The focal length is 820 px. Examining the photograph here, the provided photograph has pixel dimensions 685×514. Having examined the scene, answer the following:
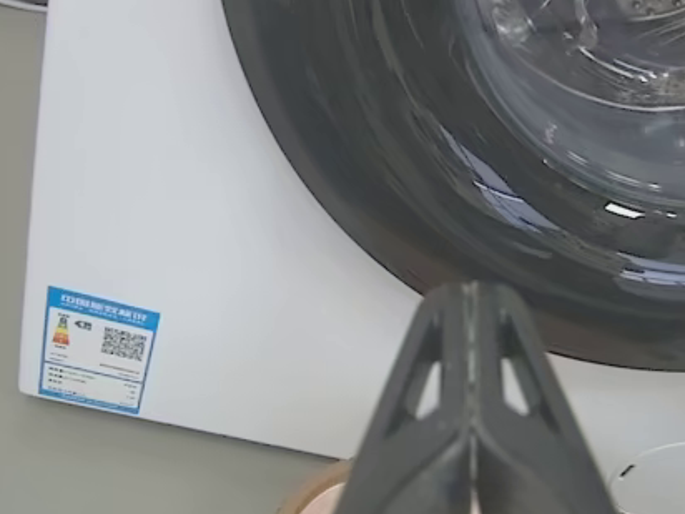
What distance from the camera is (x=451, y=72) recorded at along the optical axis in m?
0.378

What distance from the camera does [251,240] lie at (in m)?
0.469

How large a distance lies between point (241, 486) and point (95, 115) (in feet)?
0.986

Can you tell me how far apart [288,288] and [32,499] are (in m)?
0.226

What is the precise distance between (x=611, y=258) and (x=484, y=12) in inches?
6.02

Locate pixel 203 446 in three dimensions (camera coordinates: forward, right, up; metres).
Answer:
(0.619, -0.099, -0.137)

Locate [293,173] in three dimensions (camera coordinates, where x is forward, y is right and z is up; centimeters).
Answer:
(43.4, -2.6, 4.4)

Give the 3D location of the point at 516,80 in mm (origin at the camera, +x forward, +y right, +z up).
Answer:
(389, 86, 88)

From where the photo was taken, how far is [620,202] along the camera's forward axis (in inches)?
16.49

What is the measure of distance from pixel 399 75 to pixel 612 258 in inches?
6.20

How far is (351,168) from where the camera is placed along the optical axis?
1.302 feet

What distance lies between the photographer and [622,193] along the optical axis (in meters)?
0.419

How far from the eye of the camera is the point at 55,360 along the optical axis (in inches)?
21.59

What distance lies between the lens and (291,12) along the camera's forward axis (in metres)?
0.346

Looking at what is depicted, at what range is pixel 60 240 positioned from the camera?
480 millimetres

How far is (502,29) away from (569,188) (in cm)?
9.5

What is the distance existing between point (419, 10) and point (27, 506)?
1.351 feet

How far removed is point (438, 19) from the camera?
0.362 m
